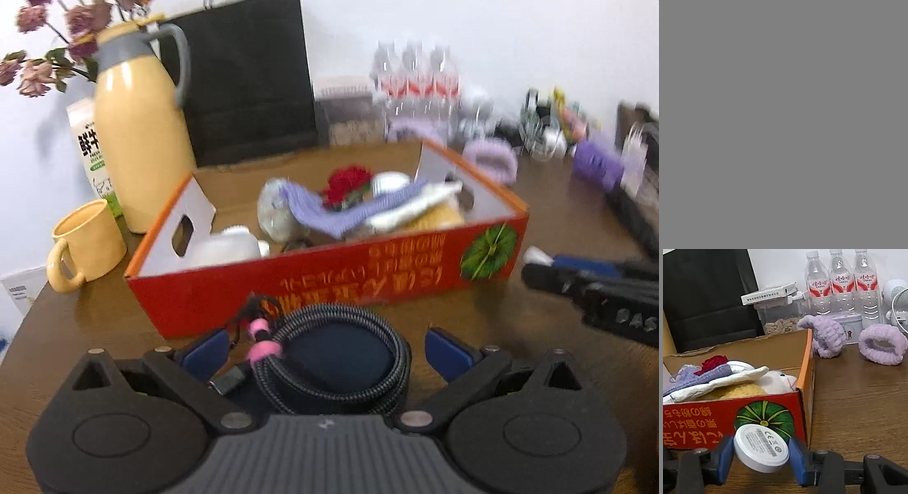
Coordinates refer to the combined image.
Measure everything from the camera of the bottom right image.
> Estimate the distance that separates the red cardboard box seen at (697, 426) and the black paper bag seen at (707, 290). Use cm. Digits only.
42.3
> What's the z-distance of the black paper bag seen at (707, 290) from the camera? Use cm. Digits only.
54.5
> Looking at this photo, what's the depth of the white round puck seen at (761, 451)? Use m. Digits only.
0.121
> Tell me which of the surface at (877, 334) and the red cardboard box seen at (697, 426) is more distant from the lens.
surface at (877, 334)
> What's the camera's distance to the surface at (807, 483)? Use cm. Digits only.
9.1
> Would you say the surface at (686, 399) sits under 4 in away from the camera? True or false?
false
